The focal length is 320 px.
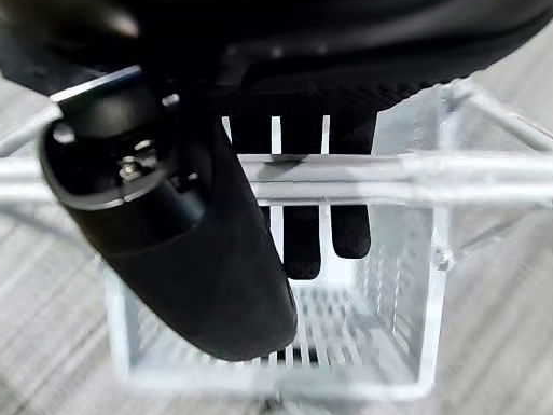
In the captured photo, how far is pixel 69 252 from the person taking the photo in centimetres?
66.6

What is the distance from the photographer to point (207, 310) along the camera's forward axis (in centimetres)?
6.8

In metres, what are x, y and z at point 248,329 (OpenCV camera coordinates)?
(-0.007, 0.029, 0.076)

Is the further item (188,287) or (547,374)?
(547,374)

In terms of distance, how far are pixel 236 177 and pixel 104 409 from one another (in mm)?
704

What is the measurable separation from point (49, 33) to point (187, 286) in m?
0.05

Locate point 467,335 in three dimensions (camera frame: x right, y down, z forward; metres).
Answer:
(0.329, 0.222, 0.557)

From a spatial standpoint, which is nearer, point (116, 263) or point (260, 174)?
point (116, 263)

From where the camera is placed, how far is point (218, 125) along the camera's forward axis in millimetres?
61

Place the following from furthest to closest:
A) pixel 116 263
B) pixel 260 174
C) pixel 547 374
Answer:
1. pixel 547 374
2. pixel 260 174
3. pixel 116 263

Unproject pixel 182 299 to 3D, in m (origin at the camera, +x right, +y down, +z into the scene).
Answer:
(-0.019, 0.018, 0.065)

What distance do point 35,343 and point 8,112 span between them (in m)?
0.55

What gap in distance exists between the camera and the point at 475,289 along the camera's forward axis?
0.58m

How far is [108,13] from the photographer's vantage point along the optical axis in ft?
0.15

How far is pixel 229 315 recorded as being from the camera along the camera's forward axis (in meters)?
0.07

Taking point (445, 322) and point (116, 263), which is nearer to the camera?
point (116, 263)

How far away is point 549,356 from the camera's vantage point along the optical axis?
53.8cm

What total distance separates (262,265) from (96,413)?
700 mm

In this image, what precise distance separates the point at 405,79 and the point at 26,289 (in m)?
0.81

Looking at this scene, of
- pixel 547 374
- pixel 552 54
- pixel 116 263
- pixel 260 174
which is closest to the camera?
pixel 116 263

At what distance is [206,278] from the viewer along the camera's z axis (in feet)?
0.21

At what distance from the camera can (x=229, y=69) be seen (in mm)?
54
